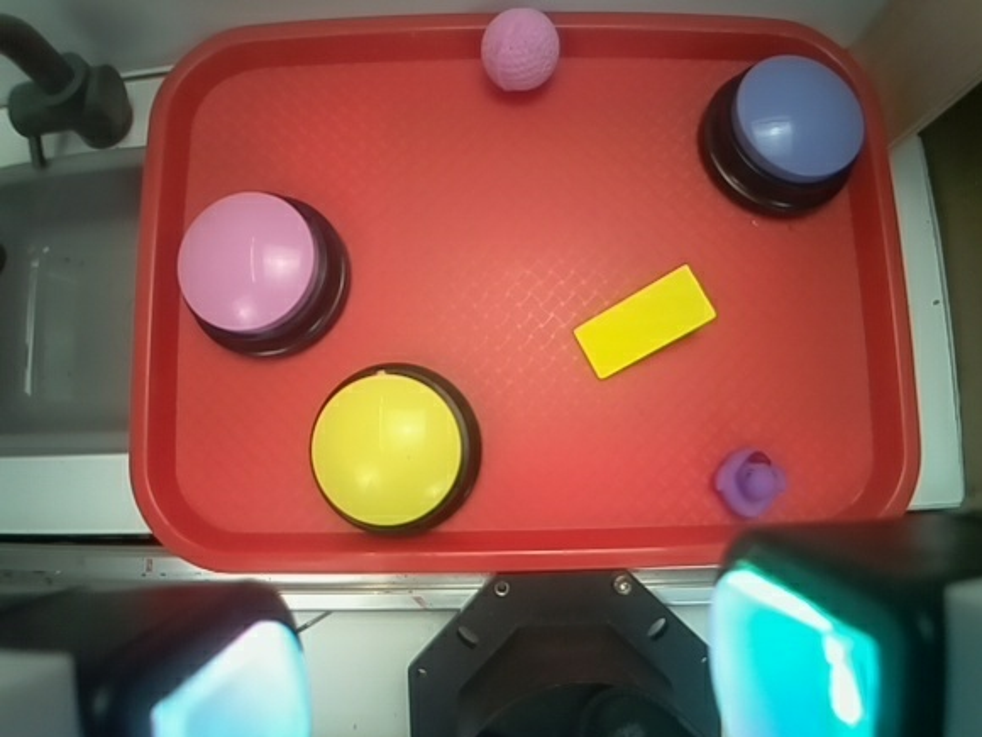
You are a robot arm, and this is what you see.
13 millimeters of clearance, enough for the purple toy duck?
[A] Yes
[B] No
B
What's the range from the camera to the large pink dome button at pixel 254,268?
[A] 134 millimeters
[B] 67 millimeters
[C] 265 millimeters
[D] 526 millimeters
C
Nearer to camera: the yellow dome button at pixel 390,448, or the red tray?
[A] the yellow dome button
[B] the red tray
A
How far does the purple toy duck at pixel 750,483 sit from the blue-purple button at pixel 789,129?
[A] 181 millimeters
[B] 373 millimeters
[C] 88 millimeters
A
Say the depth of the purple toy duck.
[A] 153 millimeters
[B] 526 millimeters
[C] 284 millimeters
C
